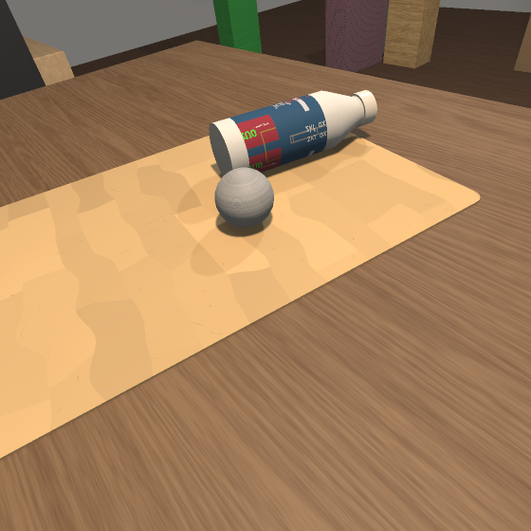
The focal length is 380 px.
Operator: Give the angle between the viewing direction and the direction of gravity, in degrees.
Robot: around 47°
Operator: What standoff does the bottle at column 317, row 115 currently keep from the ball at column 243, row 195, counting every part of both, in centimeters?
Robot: around 2.3 cm
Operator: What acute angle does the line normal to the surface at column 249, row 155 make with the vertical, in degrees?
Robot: around 82°
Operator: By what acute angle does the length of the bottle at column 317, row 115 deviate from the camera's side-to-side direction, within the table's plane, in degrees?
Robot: around 26°
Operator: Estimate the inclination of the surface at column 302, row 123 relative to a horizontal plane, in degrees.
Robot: around 57°
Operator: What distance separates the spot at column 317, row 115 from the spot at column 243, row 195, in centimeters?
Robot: around 11.9 cm
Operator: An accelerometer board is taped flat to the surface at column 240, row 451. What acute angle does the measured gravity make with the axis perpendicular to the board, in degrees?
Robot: around 0°
